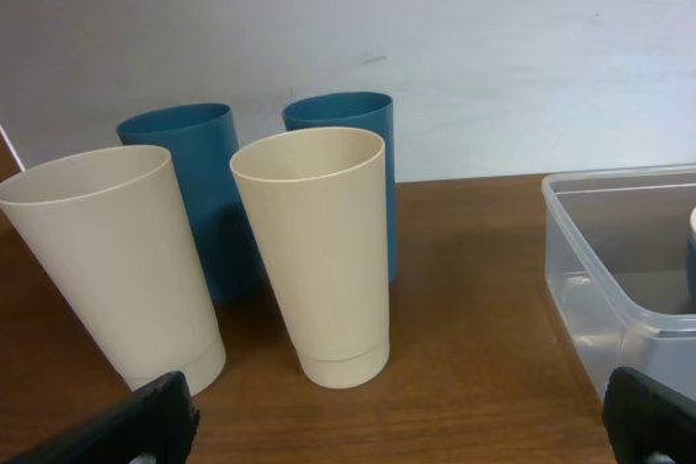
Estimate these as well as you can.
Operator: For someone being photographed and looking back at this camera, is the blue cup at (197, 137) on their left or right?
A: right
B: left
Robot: A
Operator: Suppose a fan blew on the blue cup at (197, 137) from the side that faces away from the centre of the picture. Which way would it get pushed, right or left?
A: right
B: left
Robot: A
